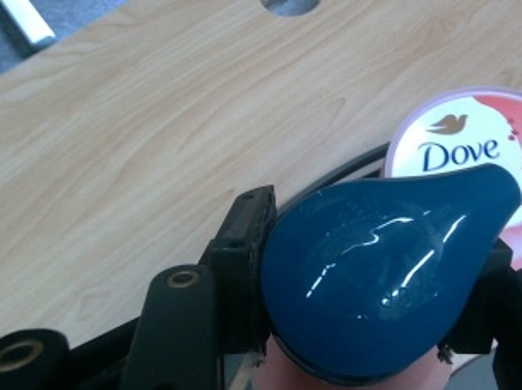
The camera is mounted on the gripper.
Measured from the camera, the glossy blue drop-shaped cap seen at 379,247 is 7.4cm away.
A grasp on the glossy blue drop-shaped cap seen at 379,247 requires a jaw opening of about 4.6cm.
